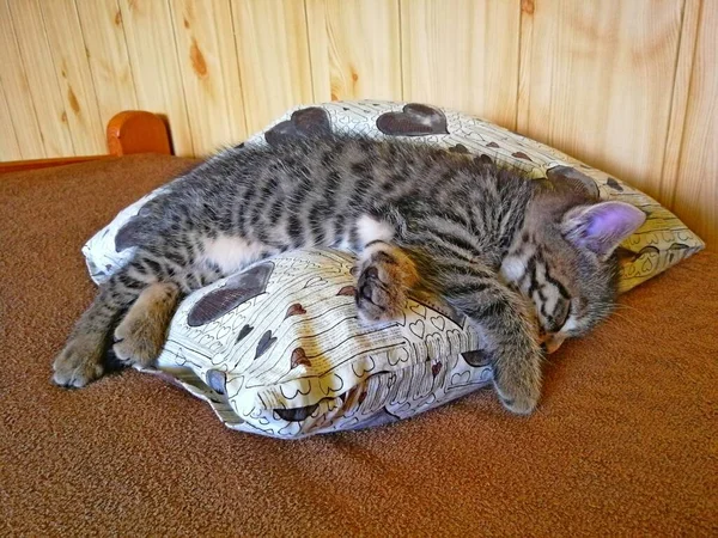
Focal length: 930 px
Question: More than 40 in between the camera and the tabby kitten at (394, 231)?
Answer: No.

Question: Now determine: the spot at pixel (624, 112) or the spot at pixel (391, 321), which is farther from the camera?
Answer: The spot at pixel (624, 112).

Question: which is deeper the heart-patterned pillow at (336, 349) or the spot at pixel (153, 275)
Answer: The spot at pixel (153, 275).

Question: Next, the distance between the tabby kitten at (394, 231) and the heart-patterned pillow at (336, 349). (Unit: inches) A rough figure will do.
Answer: About 5 in.

